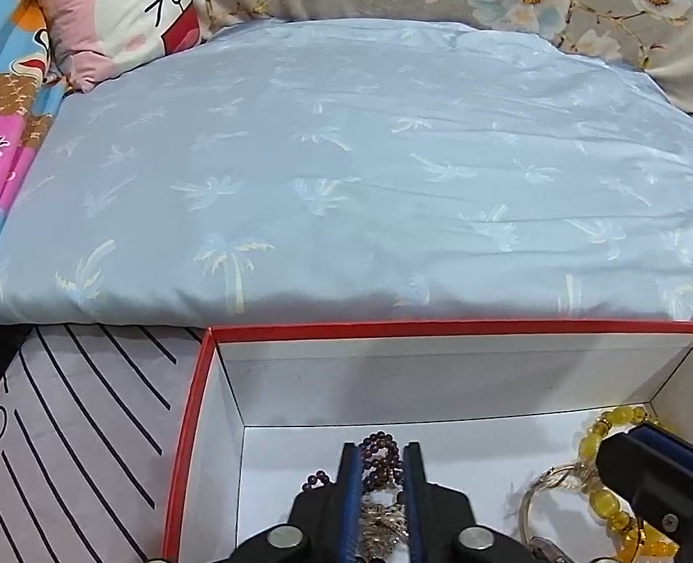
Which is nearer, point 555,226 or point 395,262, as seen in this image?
point 395,262

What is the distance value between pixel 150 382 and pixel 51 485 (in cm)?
7.5

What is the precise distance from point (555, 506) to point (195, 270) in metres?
0.205

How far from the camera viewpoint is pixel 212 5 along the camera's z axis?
2.475ft

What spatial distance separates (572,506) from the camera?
0.149m

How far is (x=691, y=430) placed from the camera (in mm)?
154

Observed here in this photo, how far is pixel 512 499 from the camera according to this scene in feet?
0.507

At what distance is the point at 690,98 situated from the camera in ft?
2.367

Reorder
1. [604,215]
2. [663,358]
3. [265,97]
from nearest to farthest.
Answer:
[663,358] → [604,215] → [265,97]

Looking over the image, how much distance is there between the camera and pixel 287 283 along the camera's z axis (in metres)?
0.204

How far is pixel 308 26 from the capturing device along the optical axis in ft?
2.347

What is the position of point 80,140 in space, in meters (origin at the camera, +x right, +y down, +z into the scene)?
(-0.269, -0.152, 0.358)

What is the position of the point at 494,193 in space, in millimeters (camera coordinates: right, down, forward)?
(101, -64, 283)

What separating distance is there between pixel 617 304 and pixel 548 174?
0.154m

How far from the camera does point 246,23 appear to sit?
2.545ft

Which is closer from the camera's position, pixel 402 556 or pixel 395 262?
pixel 402 556

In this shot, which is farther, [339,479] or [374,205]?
[374,205]

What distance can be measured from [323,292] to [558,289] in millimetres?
122

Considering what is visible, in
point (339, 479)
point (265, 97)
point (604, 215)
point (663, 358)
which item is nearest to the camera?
point (339, 479)

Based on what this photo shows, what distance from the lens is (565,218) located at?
10.44 inches

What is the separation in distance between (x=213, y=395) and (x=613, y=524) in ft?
0.580

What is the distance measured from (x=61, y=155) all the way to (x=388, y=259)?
0.337 meters

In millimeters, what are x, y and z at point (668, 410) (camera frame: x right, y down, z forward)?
(172, 63, 175)
